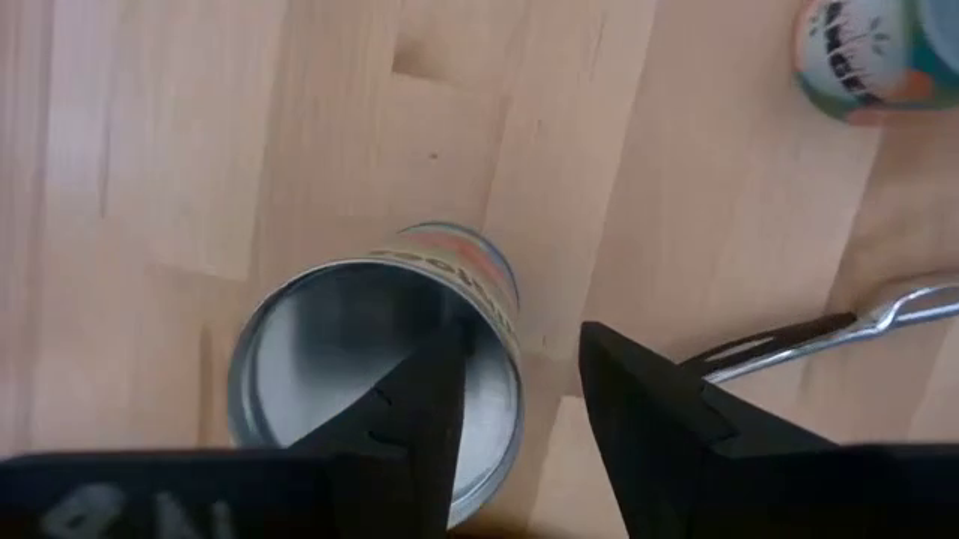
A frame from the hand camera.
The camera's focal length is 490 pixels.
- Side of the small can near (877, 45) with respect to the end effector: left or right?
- It's right for the small can near (877, 45).
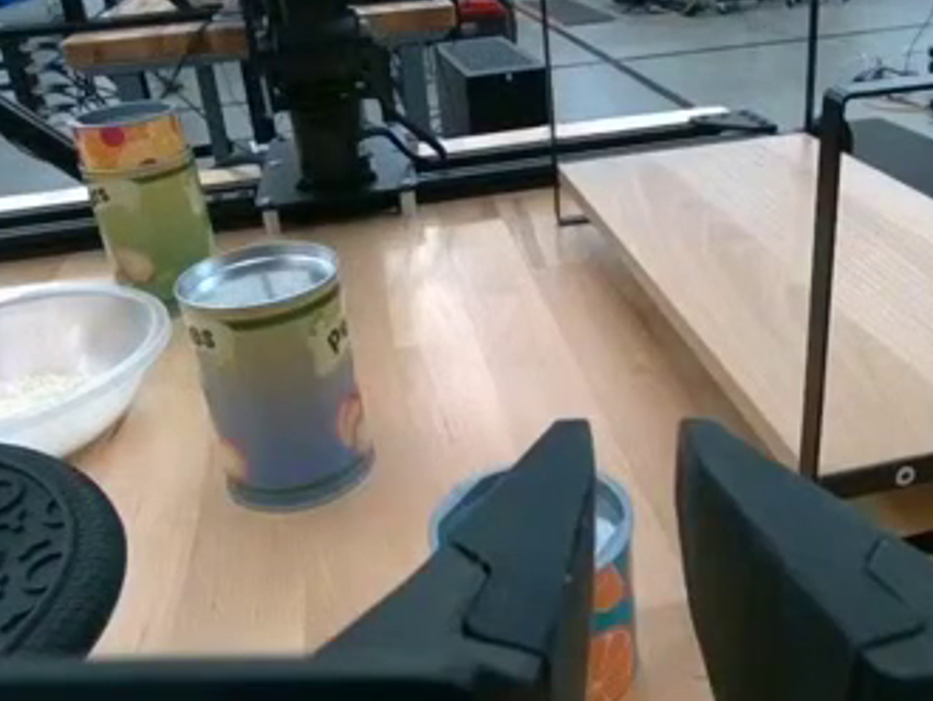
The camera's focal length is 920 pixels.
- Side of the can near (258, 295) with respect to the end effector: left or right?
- It's left for the can near (258, 295).
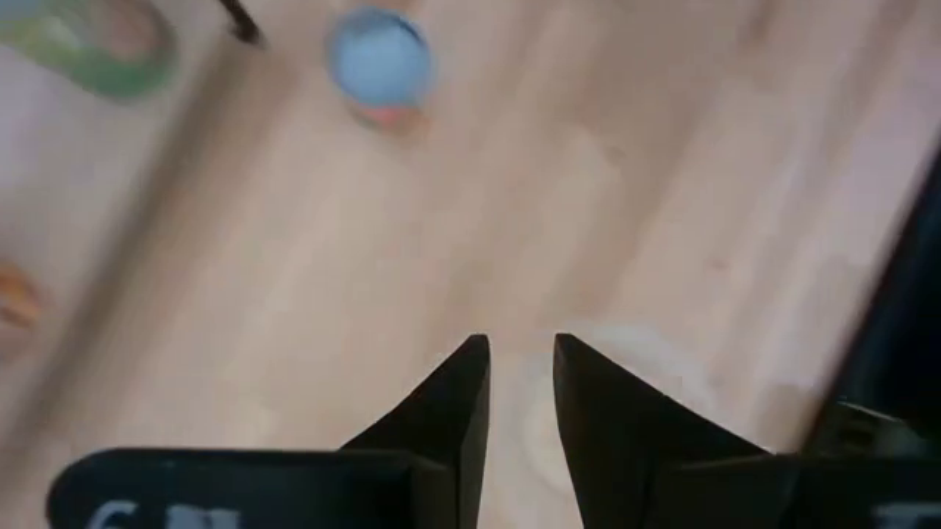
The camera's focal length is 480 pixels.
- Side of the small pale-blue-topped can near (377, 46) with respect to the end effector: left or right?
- It's left for the small pale-blue-topped can near (377, 46).
